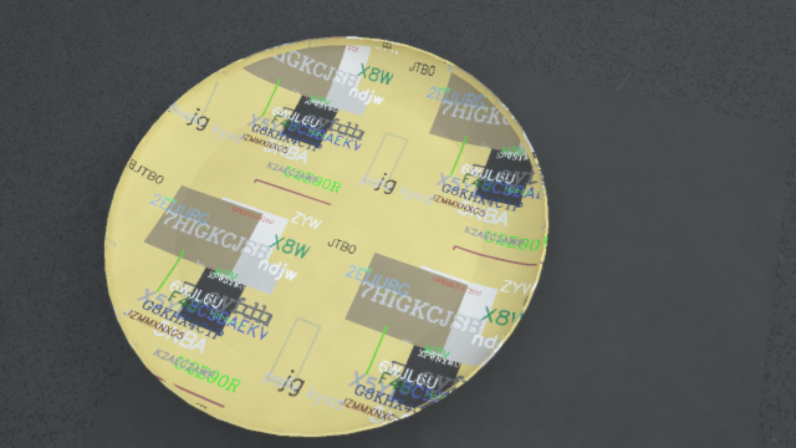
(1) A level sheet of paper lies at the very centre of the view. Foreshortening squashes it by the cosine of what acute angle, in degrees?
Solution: about 27 degrees
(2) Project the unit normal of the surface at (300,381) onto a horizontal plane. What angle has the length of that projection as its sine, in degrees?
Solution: about 12 degrees
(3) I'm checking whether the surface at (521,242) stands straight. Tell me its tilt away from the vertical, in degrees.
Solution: about 70 degrees
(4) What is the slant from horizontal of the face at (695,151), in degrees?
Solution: about 0 degrees
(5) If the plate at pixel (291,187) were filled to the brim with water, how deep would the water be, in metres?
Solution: about 0.015 m
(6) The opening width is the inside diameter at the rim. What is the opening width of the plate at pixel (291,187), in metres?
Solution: about 0.228 m
